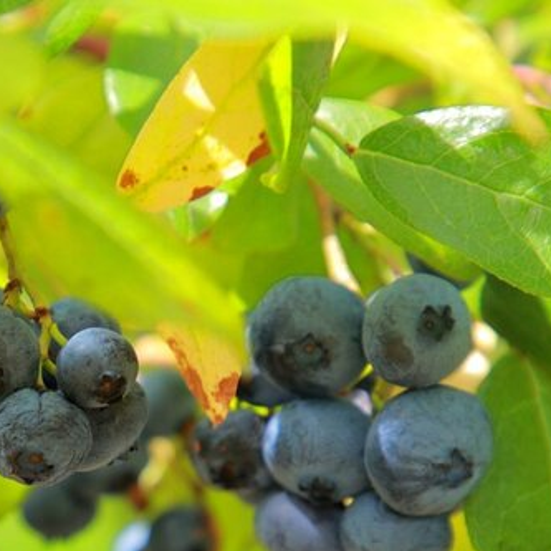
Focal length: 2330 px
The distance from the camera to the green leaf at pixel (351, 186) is 29 centimeters.
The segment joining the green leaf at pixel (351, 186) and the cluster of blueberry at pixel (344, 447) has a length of 3 centimeters.
